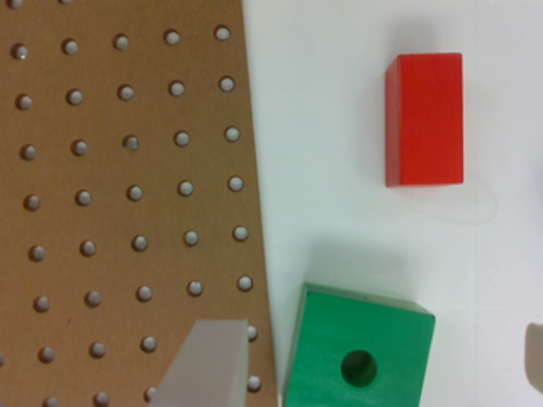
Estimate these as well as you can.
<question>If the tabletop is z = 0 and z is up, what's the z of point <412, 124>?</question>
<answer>Relative to the tabletop, the height of point <412, 124> is 2.8cm.</answer>
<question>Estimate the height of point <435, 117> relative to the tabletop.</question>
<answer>Relative to the tabletop, the height of point <435, 117> is 2.8cm.</answer>
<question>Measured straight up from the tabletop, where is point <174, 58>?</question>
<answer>Point <174, 58> is 0.0cm above the tabletop.</answer>
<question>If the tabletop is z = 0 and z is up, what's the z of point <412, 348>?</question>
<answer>Relative to the tabletop, the height of point <412, 348> is 2.9cm.</answer>
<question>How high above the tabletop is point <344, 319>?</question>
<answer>Relative to the tabletop, the height of point <344, 319> is 2.9cm.</answer>
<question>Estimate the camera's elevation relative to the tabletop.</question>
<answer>The camera is 25.7cm above the tabletop.</answer>
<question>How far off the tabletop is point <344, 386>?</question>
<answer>Measured up from the tabletop, point <344, 386> is at 2.9cm.</answer>
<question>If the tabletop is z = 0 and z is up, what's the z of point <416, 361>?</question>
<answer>Point <416, 361> is 2.9cm above the tabletop.</answer>
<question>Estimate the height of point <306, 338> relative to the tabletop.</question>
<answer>Relative to the tabletop, the height of point <306, 338> is 2.9cm.</answer>
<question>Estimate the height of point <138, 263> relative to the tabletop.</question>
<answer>Point <138, 263> is 0.0cm above the tabletop.</answer>
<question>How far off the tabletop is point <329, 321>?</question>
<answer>Relative to the tabletop, the height of point <329, 321> is 2.9cm.</answer>
